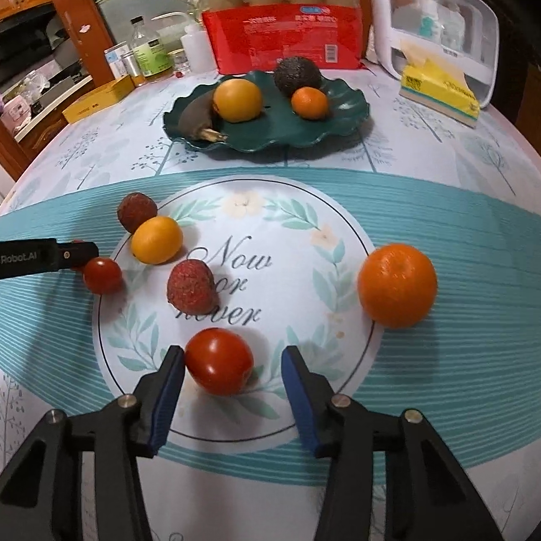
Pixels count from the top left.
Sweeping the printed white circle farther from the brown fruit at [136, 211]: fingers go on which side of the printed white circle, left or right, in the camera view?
left
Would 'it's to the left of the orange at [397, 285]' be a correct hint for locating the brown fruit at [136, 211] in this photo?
yes
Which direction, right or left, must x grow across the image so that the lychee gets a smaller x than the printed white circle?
right
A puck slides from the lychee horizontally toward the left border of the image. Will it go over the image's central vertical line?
no
